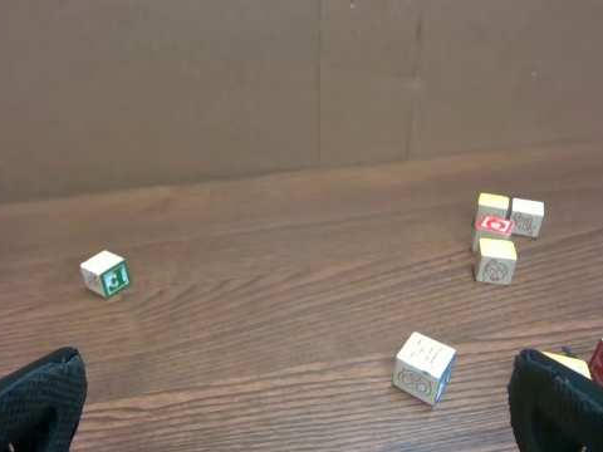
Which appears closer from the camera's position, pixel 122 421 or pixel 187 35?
pixel 122 421

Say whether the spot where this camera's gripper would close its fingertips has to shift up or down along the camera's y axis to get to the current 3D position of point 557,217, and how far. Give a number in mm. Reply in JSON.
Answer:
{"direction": "up", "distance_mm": 43}

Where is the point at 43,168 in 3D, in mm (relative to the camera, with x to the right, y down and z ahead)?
(-358, -79, 554)

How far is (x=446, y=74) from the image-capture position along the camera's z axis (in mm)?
601

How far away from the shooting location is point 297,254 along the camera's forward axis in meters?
0.430

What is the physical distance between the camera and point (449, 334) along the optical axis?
327 mm

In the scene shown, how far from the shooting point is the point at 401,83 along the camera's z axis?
595mm

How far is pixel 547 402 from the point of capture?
72mm

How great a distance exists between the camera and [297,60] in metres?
0.552

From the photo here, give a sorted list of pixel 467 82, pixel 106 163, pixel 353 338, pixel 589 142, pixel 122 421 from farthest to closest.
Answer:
pixel 589 142, pixel 467 82, pixel 106 163, pixel 353 338, pixel 122 421

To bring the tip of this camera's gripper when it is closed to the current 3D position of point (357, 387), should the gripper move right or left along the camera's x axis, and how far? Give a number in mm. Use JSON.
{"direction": "right", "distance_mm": 42}

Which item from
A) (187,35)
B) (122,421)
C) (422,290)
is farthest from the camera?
(187,35)

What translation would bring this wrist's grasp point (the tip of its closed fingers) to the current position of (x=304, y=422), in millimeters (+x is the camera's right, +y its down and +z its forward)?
(5, 94, 169)

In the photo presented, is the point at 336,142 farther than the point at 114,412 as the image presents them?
Yes

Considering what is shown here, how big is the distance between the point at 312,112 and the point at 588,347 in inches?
16.88

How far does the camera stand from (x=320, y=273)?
1.315 ft

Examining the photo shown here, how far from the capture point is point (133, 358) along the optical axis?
1.021ft

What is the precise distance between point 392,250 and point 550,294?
147 millimetres

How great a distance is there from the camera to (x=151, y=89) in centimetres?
53.4

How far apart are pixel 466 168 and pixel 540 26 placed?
0.228 m

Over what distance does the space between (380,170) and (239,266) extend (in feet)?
0.987

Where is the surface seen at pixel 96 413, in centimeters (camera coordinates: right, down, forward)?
(-4.3, 3.9, 8.4)

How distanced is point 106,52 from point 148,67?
0.173 ft

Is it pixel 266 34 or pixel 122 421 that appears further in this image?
pixel 266 34

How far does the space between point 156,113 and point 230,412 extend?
0.420 m

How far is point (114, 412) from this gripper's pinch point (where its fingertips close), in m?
0.232

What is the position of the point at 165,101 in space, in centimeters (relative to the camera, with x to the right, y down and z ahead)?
(-18.4, -16.8, 54.4)
